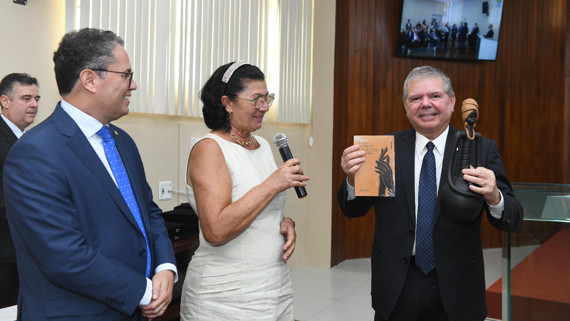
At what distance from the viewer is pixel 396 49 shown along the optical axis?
5945 millimetres

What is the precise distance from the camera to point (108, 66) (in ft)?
4.76

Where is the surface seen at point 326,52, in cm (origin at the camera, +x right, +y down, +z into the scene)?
(54, -139, 543)

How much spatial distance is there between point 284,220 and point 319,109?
3677 mm

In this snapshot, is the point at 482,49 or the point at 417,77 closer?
the point at 417,77

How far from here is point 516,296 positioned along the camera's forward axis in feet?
7.40

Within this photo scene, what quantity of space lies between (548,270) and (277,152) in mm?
3070

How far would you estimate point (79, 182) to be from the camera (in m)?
1.34

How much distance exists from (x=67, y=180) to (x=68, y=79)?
1.18 ft

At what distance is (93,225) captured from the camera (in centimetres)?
136

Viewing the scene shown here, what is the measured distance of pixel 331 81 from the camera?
17.7 feet

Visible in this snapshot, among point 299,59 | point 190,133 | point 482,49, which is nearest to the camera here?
point 190,133

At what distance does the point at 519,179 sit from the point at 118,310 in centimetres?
664

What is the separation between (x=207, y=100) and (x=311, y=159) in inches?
146

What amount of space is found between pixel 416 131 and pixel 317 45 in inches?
148

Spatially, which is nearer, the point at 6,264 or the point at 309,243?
the point at 6,264

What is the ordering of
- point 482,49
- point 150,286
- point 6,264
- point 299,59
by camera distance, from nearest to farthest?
1. point 150,286
2. point 6,264
3. point 299,59
4. point 482,49

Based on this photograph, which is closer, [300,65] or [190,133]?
[190,133]

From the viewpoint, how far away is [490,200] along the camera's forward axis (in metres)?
1.60

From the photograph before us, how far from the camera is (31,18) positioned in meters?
2.50

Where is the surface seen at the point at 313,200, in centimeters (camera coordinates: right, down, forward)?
(37, 52, 548)

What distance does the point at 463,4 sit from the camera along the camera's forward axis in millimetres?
6012

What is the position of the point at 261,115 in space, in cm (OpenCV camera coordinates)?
(-11, -20, 191)
